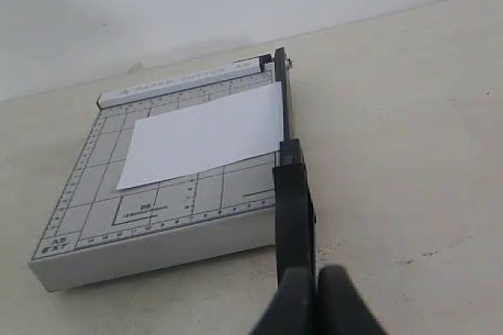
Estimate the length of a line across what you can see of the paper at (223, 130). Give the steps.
Actual span ≈ 13.2 cm
Opposite edges: (126, 157), (281, 115)
Span in the image = √((281 − 126)² + (157 − 115)²) = 161 px
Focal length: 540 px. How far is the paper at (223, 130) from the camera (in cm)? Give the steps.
Distance = focal length × actual span ÷ span in the image = 540 × 13.2 ÷ 161 = 44.3 cm
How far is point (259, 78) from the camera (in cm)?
50.8
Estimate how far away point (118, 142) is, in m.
0.470
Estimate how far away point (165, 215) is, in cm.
37.2
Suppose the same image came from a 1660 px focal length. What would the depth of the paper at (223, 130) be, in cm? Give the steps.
Distance = focal length × actual span ÷ span in the image = 1660 × 13.2 ÷ 161 = 136.1 cm
